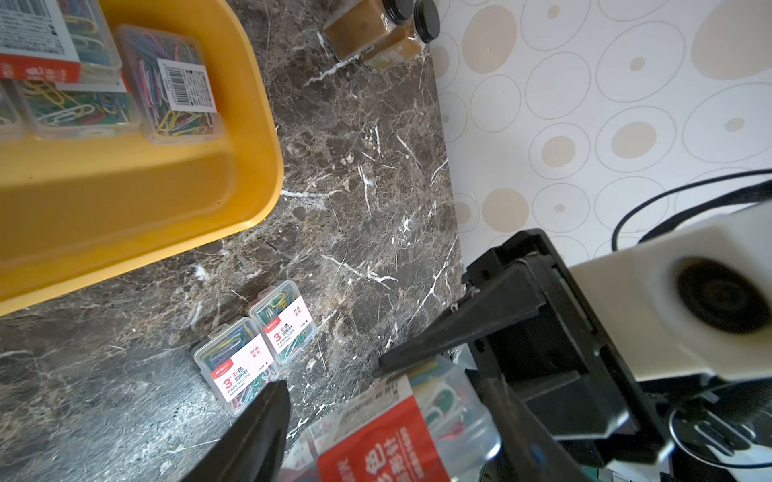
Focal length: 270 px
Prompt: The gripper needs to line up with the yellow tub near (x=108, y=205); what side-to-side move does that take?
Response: Probably 19.1 centimetres to the left.

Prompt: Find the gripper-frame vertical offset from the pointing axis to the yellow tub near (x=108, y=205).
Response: It's 2.4 centimetres up.

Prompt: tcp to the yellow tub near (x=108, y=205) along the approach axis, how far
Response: The yellow tub near (x=108, y=205): 11.7 centimetres.

